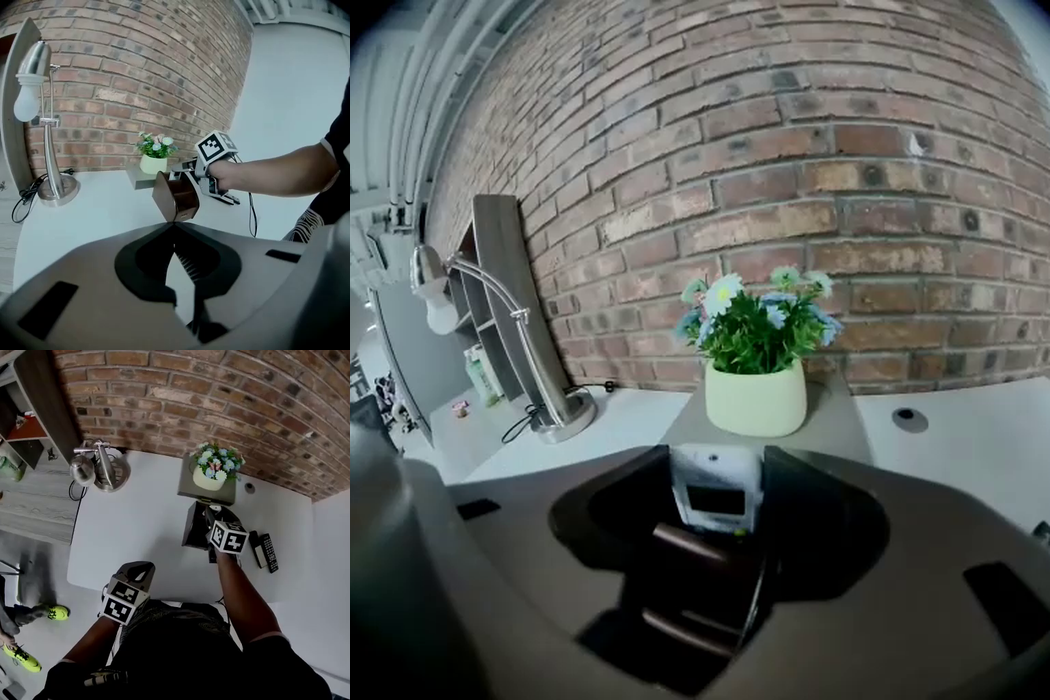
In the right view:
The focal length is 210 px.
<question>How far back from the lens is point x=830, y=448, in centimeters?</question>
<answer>18</answer>
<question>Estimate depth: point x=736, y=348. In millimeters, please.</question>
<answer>194</answer>
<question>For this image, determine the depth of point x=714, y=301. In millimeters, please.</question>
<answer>153</answer>
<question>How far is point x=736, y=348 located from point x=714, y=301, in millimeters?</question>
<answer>59</answer>
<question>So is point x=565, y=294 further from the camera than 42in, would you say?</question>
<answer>no</answer>
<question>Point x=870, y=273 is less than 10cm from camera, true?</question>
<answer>no</answer>
